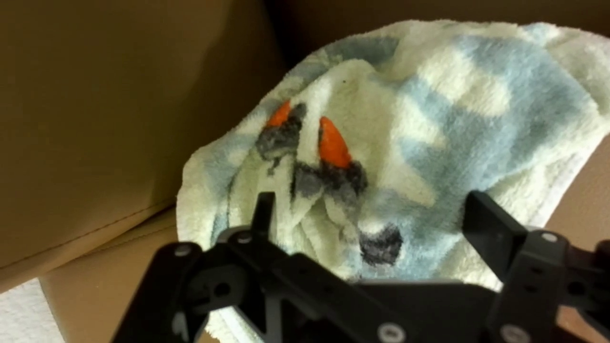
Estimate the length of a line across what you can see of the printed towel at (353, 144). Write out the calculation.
Physical size ≈ 16.7 cm
Endpoints: (224, 135), (586, 161)
Size in pixels = sqrt((586 - 224)^2 + (161 - 135)^2) = 363 px
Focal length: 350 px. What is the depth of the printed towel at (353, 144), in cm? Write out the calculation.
Distance = focal length * physical size / size in pixels = 350 * 16.7 / 363 = 16.1 cm
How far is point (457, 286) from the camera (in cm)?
9.6
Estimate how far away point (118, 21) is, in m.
0.203
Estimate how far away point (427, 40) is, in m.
0.168
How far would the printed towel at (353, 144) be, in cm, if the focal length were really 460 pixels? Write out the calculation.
Distance = focal length * physical size / size in pixels = 460 * 16.7 / 363 = 21.2 cm
